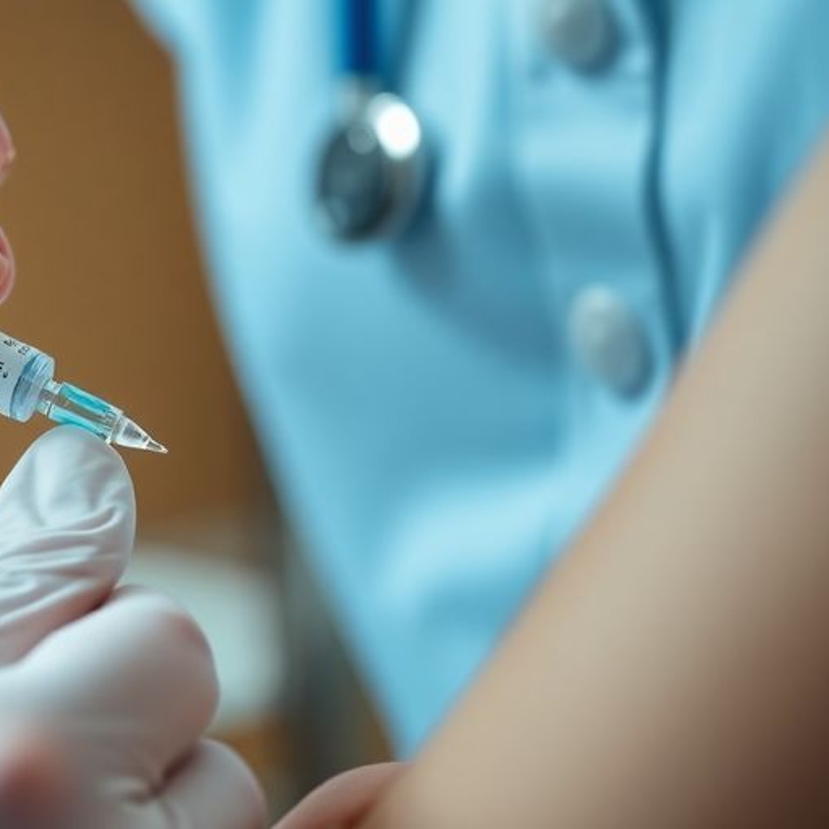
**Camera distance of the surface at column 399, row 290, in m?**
About 0.688 m from the camera.

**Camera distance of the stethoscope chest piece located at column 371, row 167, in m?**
About 0.660 m from the camera.

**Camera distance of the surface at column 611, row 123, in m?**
About 0.616 m from the camera.

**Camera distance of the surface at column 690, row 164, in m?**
About 0.597 m from the camera.

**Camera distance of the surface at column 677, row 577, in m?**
About 0.412 m from the camera.

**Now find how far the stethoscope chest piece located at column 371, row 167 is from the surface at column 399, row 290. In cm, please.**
Approximately 4.1 cm.

